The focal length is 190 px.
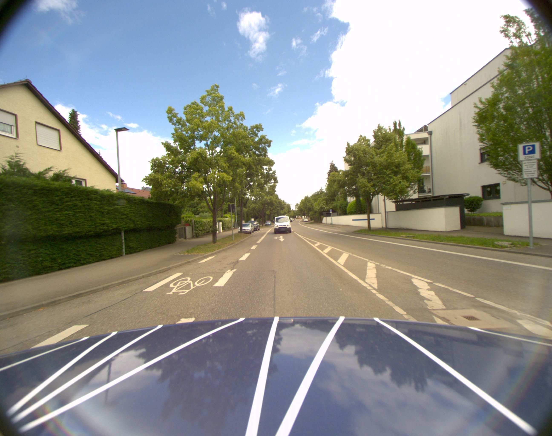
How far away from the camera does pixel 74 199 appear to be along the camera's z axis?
6.74 m

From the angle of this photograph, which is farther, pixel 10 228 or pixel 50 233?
pixel 50 233

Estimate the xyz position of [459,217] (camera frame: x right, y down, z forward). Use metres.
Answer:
(12.09, -0.21, 12.84)

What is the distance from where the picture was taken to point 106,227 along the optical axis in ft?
25.9

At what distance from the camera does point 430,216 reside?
14.2 metres

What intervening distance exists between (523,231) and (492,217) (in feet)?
15.3

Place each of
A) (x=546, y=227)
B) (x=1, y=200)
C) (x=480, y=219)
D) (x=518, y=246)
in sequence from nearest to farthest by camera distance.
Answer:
(x=1, y=200)
(x=518, y=246)
(x=546, y=227)
(x=480, y=219)

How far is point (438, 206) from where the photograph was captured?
13.9 meters

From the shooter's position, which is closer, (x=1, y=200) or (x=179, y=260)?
(x=1, y=200)

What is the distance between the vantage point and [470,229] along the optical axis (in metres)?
13.1

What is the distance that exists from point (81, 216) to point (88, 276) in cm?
221

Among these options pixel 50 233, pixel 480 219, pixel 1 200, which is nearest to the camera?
pixel 1 200

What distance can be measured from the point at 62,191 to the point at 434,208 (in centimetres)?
1995

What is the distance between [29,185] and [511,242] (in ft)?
56.3

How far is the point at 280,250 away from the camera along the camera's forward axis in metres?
10.4

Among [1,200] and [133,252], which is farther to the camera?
[133,252]

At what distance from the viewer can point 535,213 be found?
8490mm

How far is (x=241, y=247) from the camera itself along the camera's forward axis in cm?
1254

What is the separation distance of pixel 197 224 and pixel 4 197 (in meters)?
13.0

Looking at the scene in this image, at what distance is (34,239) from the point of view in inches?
224

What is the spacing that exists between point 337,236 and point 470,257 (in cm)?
1005

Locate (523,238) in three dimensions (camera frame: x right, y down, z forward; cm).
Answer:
(1137, 85, 895)

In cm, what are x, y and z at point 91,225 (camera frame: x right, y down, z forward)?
(-702, 19, 733)
